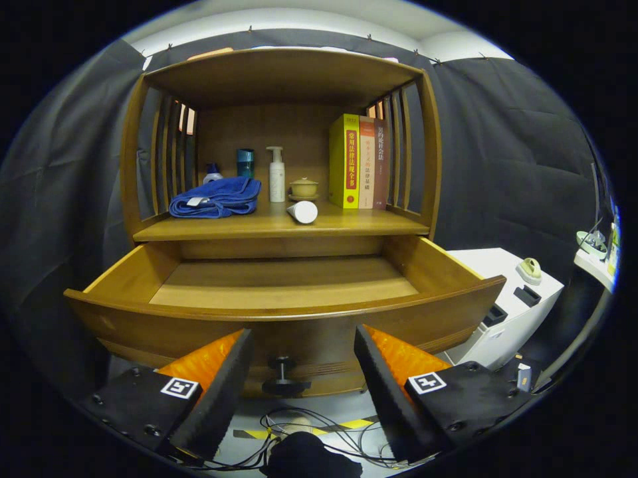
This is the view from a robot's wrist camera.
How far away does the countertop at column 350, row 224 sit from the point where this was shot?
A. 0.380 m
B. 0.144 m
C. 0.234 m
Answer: A.
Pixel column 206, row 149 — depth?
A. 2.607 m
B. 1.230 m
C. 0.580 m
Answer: C.
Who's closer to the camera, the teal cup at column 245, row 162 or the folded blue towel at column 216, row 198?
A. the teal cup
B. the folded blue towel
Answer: B.
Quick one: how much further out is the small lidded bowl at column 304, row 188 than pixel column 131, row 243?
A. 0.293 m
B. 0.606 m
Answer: A.
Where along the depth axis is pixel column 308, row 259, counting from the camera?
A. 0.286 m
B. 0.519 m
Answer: B.
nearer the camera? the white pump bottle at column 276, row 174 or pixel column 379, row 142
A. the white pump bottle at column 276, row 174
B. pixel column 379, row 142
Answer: B.
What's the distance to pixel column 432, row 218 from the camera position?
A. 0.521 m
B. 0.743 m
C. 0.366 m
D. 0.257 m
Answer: C.
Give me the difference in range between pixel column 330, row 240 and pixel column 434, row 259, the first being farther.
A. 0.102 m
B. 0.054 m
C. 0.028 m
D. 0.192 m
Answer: D.
